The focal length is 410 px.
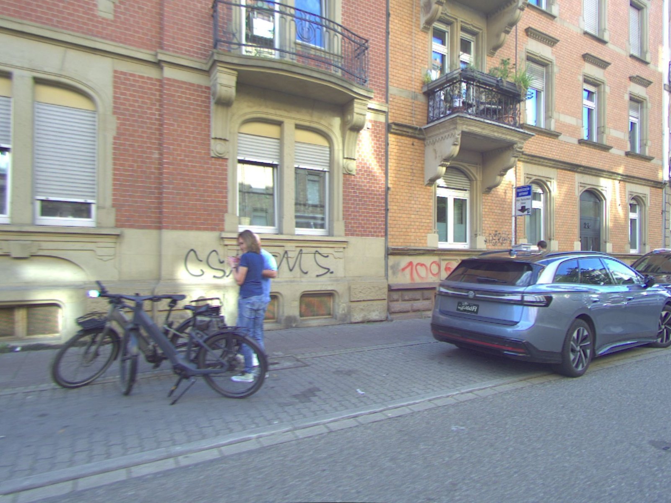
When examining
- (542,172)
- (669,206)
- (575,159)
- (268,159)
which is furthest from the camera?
(669,206)

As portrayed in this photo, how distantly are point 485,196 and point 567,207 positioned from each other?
386 centimetres

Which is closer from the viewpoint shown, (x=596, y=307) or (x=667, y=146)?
(x=596, y=307)

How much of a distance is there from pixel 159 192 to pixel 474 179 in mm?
7482

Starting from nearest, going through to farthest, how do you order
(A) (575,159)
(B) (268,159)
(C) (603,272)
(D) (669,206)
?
(C) (603,272)
(B) (268,159)
(A) (575,159)
(D) (669,206)

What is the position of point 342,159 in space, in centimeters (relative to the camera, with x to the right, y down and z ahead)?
(14, -182, 848)

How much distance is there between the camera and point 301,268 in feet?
26.3

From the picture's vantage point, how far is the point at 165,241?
6.77 metres

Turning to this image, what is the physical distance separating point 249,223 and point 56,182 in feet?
9.98

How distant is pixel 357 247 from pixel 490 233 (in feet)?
13.7

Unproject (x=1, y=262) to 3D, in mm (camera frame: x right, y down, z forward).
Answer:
(-4687, 145, 5820)

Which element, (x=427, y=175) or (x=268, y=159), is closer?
(x=268, y=159)

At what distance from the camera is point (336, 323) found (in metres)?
8.15

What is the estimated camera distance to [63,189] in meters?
6.36

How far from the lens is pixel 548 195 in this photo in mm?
12299

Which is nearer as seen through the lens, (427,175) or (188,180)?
(188,180)

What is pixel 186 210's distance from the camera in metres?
6.93

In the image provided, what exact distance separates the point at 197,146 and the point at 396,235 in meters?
4.52

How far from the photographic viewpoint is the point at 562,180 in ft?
41.3

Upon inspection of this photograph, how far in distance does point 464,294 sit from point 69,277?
574 centimetres

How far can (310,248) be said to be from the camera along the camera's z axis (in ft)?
26.4

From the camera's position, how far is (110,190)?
21.5 ft

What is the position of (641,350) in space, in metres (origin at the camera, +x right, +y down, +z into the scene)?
(4.78, 1.48, 6.41)
